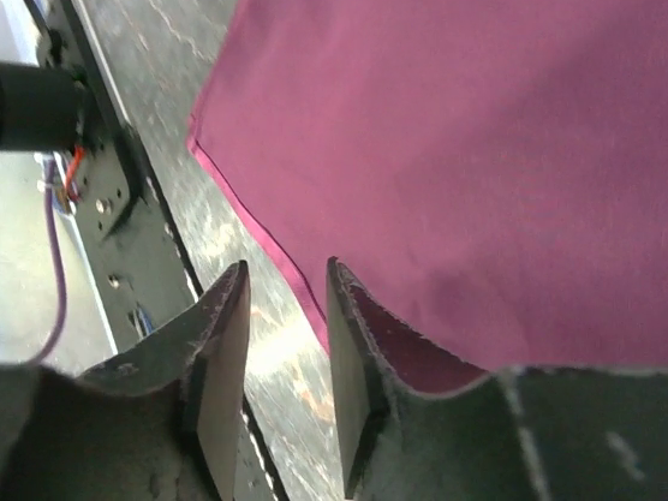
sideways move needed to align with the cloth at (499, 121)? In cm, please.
Just about 6.8 centimetres right.
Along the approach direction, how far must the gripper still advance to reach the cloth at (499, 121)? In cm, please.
The cloth at (499, 121): 4.7 centimetres.
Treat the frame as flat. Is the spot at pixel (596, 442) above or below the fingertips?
The spot at pixel (596, 442) appears below the fingertips in the frame.
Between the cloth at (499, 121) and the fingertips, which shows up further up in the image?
In the image, the cloth at (499, 121) appears further up.
